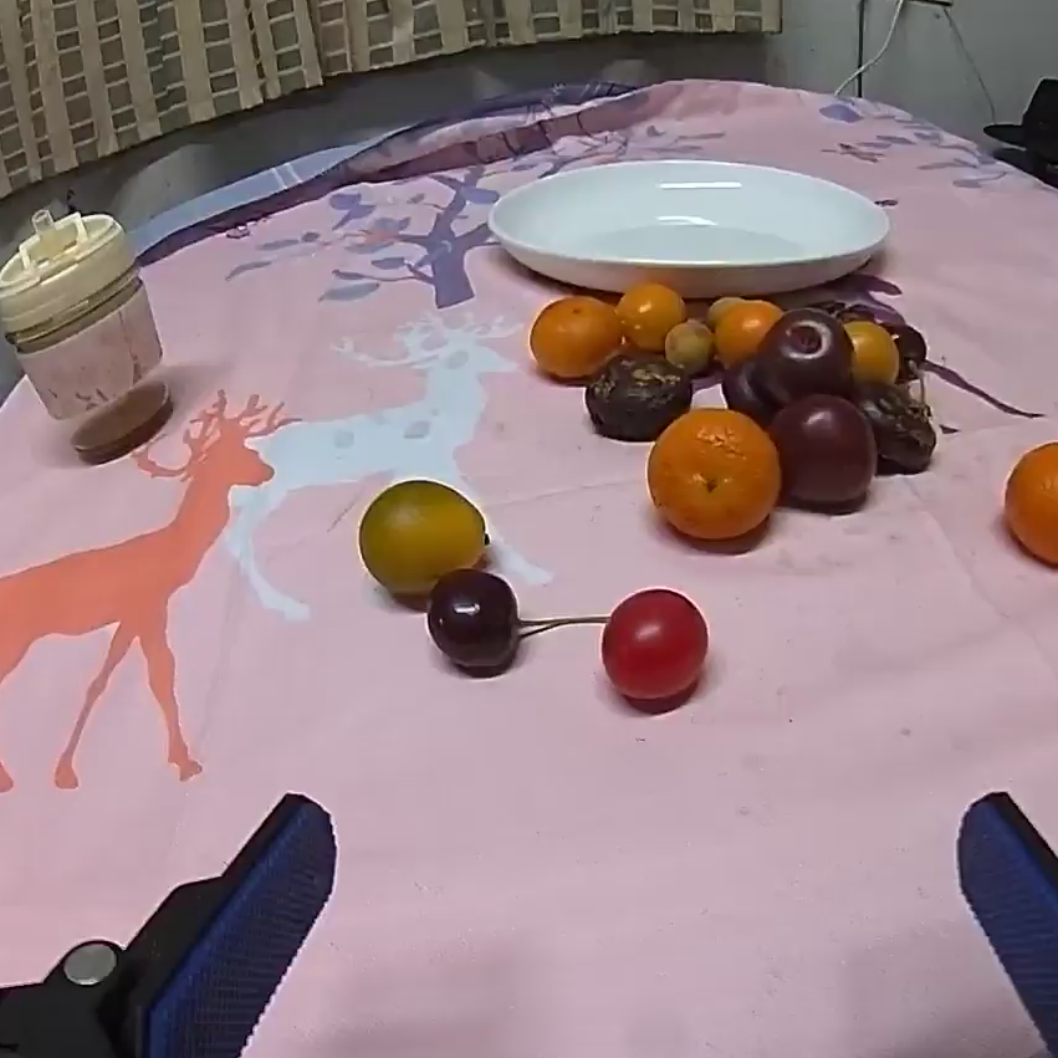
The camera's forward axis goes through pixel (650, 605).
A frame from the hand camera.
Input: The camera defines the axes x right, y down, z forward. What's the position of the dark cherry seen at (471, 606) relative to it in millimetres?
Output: (-50, 4, 217)
